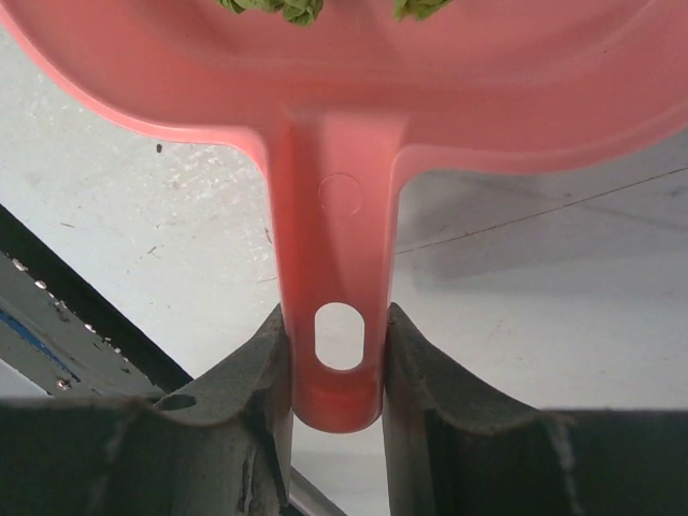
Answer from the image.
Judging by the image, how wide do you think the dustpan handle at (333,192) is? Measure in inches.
1.0

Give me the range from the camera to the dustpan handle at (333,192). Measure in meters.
0.097

